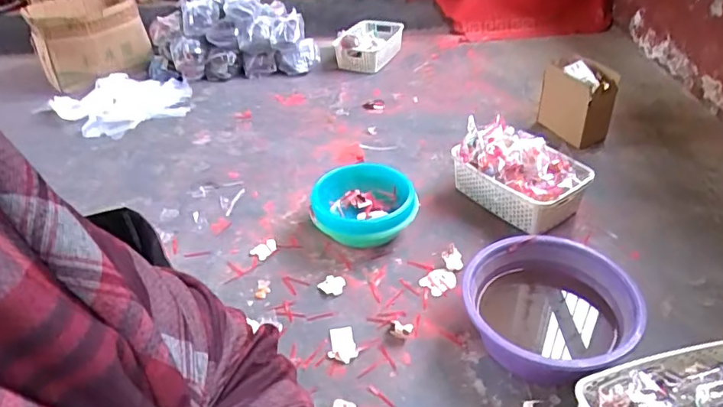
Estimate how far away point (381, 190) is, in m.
1.13
